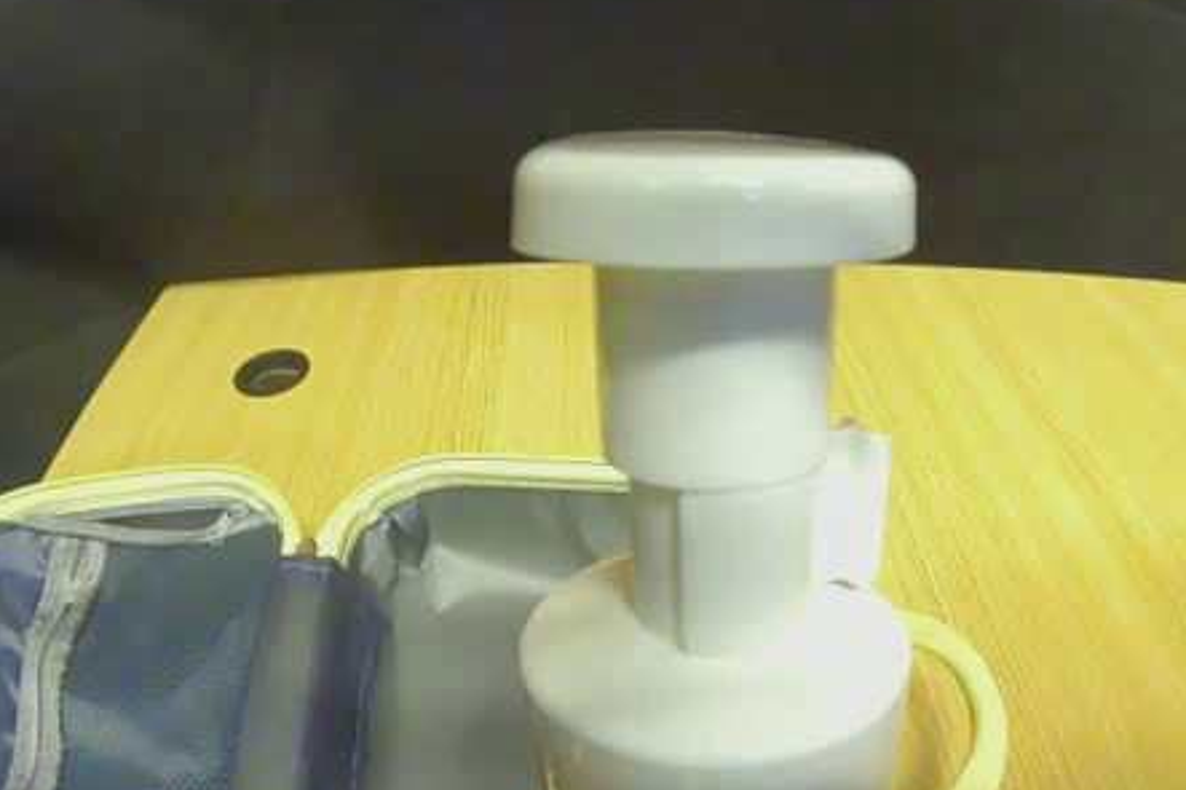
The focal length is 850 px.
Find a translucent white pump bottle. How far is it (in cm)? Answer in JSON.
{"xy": [713, 662], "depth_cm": 9.3}
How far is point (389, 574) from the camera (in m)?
0.411
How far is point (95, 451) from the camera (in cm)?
49.4
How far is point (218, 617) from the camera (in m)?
0.345
